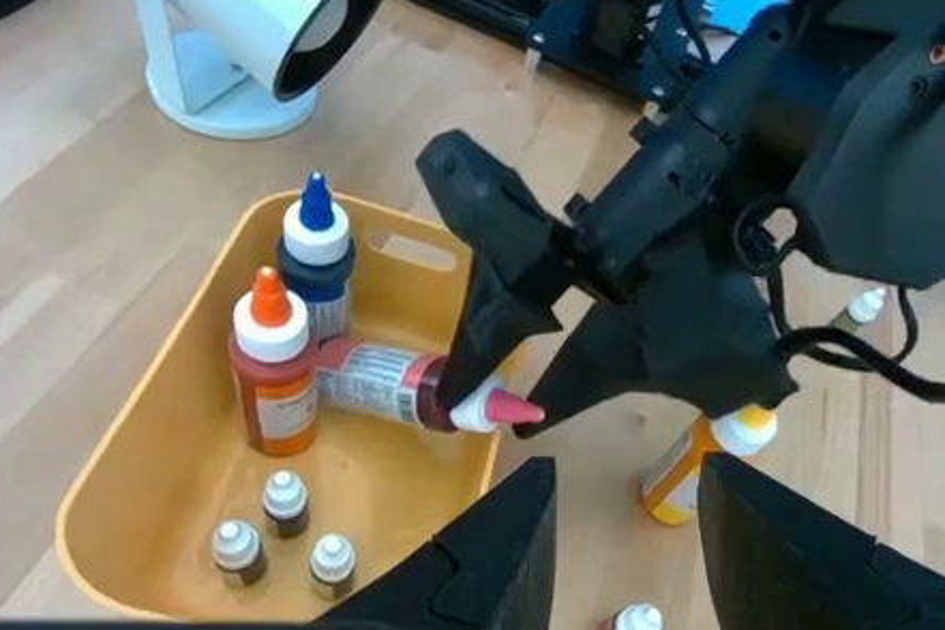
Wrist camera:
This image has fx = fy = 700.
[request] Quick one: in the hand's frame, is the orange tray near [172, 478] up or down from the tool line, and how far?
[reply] For the arm to point straight at the orange tray near [172, 478], its up/down shift in the tool frame is 0.09 m down.
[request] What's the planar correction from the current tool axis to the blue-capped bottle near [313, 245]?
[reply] That's 0.11 m left and 0.01 m up.
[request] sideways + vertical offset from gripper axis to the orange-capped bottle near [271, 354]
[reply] Go 0.12 m left and 0.03 m down.
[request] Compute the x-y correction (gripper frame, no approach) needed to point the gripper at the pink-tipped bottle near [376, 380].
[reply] It's 0.10 m left and 0.06 m down in the gripper's frame.
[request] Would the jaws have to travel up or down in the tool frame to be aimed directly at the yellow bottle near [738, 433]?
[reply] To aim directly at the yellow bottle near [738, 433], the end effector must shift, in its own frame, down.
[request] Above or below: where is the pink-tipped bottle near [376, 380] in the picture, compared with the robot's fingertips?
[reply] The pink-tipped bottle near [376, 380] appears above the robot's fingertips in the picture.
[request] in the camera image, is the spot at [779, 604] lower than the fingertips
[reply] Yes.
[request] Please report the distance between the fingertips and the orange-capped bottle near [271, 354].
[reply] approx 0.21 m
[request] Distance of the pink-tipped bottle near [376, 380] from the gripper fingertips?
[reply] I estimate 0.23 m.
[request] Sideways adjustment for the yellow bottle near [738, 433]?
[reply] Something like 0.07 m right.
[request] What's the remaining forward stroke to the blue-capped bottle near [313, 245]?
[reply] Around 0.19 m forward.
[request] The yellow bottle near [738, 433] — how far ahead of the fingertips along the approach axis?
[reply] The yellow bottle near [738, 433] is 0.18 m ahead.
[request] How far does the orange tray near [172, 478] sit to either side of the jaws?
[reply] About 0.17 m left.
